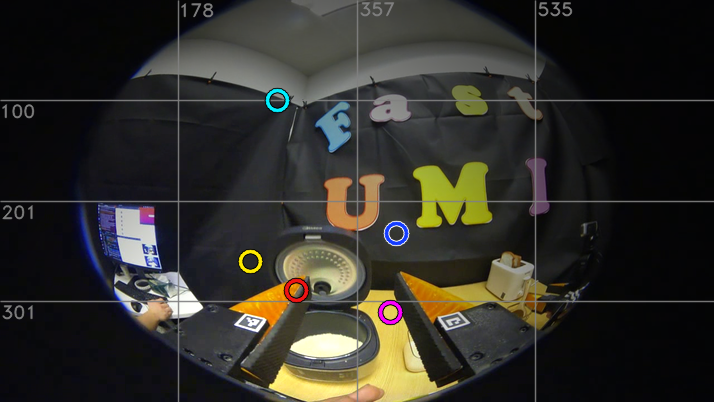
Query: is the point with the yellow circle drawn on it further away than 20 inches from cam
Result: yes
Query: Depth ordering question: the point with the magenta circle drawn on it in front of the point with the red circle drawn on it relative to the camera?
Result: no
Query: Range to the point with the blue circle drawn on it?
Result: 29.3 inches
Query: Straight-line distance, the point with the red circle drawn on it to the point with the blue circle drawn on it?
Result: 26.5 inches
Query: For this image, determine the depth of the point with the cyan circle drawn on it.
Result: 36.1 inches
